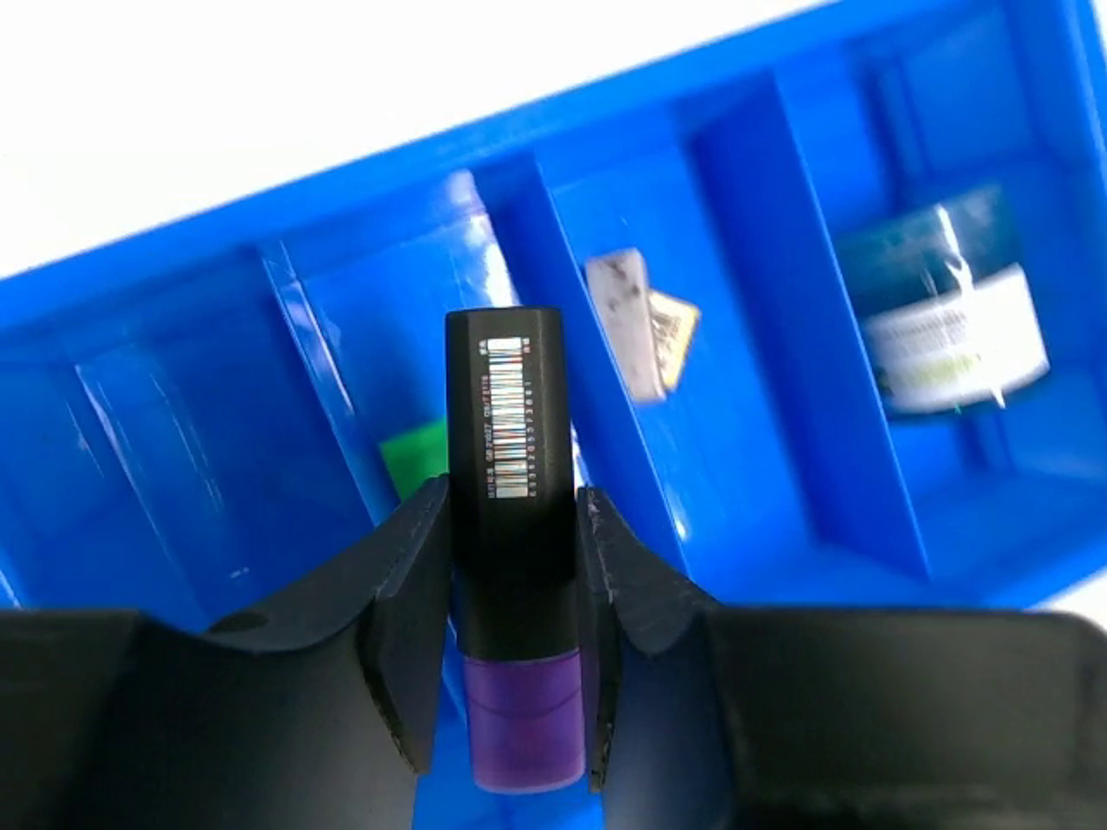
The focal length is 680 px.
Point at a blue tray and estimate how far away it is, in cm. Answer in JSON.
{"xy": [210, 372], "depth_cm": 23.9}
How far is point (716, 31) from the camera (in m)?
0.267
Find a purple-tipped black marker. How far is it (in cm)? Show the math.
Position in the image: (505, 353)
Endpoints: (504, 310), (524, 792)
Size in the image = √((524 − 504)² + (792 − 310)²) = 482 px
True size ≈ 9.5 cm
Depth = focal length × true size / size in the image = 680 × 9.5 / 482 = 13.4 cm
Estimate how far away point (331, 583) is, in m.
0.089
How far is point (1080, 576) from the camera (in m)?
0.223
